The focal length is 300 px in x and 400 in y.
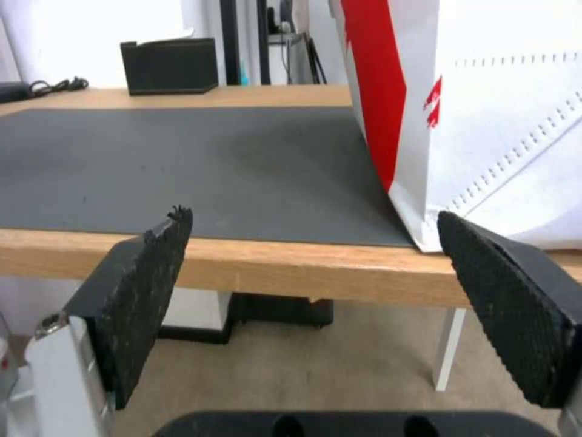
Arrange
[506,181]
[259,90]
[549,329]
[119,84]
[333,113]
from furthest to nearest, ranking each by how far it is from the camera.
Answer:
[119,84], [259,90], [333,113], [506,181], [549,329]

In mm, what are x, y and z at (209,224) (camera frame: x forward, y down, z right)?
(276, 5, -77)

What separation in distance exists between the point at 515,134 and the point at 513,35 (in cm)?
4.7

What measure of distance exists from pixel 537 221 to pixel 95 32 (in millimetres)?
1055

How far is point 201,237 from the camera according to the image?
263 millimetres

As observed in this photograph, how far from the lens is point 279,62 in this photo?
1.862 metres

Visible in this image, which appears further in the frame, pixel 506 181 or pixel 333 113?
pixel 333 113

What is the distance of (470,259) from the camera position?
0.343ft

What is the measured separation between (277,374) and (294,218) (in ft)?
2.985

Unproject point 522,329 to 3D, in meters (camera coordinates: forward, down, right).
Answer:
(0.081, 0.023, 0.064)

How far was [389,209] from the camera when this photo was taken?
28.8cm

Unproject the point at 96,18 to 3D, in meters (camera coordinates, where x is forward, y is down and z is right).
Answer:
(0.831, -0.423, -0.556)

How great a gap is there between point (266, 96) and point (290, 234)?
1.545ft

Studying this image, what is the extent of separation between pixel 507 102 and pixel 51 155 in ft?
1.764

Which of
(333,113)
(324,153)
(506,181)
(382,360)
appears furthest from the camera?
(382,360)

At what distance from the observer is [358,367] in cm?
108.3

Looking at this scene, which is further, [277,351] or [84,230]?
[277,351]

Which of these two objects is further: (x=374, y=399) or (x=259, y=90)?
(x=374, y=399)

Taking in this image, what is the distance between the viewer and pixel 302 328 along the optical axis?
4.023 ft

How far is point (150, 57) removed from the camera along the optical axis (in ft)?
2.365

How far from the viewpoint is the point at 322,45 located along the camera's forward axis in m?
2.831

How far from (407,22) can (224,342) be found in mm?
1143

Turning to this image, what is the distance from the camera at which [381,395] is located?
1.005 meters
